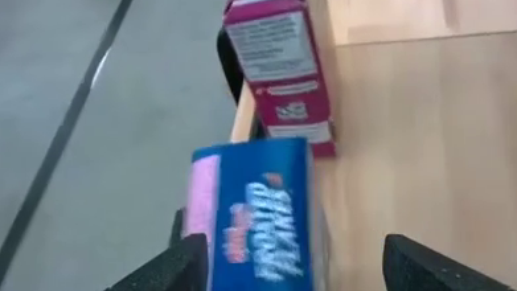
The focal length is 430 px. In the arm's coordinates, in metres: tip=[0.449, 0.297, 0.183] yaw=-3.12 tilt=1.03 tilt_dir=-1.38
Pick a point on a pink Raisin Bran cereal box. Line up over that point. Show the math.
Pink Raisin Bran cereal box: pixel (275, 13)
Where the gripper would land: (311, 281)
Offset right in the picture ≈ -0.004 m
Offset up in the picture ≈ 0.122 m
Picture right, in the arm's axes = (cos(yaw), sin(yaw)) = (cos(-3.12), sin(-3.12)) = (-1.000, -0.022)
Picture up, in the arm's axes = (-sin(yaw), cos(yaw)) = (0.022, -1.000)
Move = offset right × picture right + offset up × picture up = -0.004 × (-1.000, -0.022) + 0.122 × (0.022, -1.000) = (0.007, -0.122) m
New position = tip + move = (0.449, 0.297) + (0.007, -0.122) = (0.456, 0.175) m
Length of the move = √(0.007² + (-0.122)²) = 0.122 m
Lined up before moving (within 0.02 m)? 0.122 ≥ 0.02, so no
